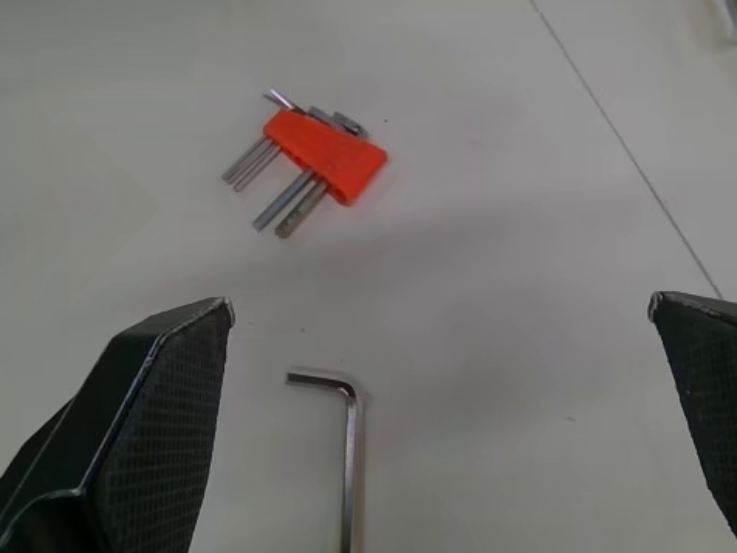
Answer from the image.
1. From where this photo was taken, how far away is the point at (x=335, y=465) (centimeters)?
Depth: 19 cm.
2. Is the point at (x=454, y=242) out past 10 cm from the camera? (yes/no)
Yes
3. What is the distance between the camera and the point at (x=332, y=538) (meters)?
Looks like 0.18 m.
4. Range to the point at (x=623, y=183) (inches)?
Approximately 12 in.
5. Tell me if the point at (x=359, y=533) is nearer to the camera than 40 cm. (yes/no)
Yes
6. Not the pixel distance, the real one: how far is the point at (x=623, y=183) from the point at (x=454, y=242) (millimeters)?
My estimate is 102 mm.
